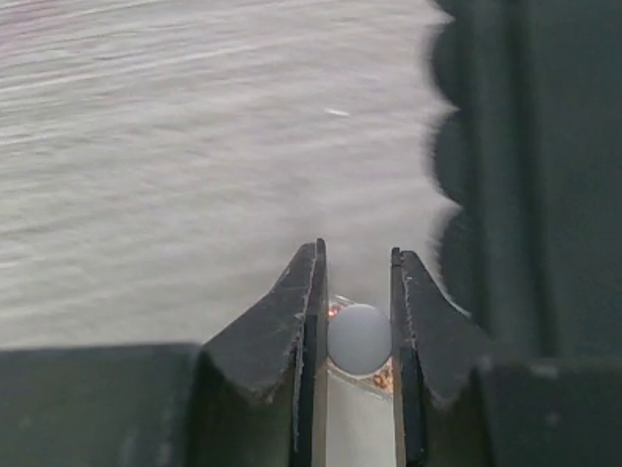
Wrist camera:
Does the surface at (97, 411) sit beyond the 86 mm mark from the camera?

No

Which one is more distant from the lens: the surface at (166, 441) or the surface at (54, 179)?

The surface at (54, 179)

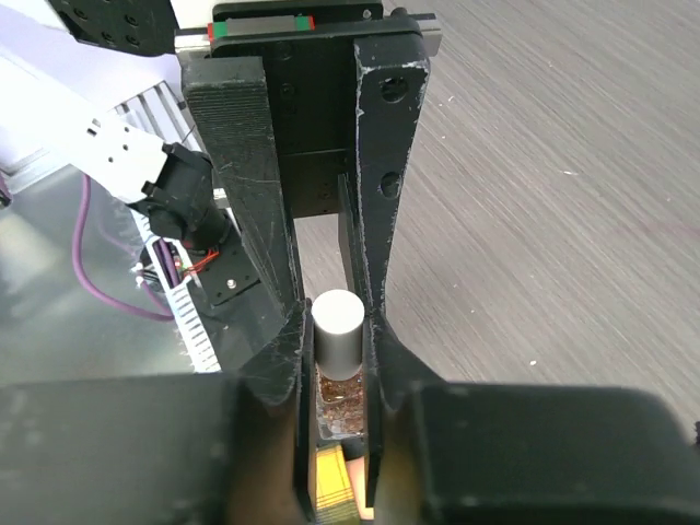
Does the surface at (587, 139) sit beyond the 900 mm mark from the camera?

No

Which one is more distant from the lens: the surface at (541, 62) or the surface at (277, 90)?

The surface at (541, 62)

